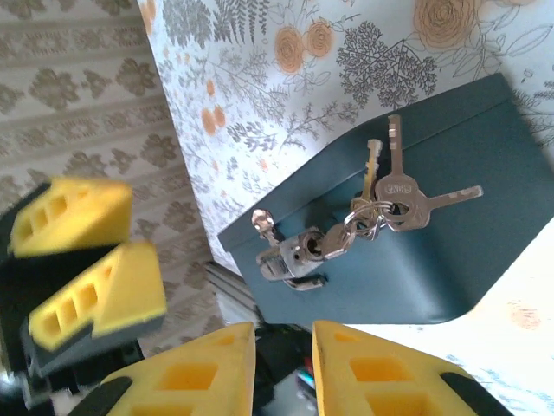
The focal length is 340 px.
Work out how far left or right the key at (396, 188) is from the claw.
0.039 m right, roughly.

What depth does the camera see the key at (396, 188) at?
The camera is 0.114 m from the key at (396, 188).

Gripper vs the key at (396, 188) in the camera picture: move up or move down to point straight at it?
Up, in the image.

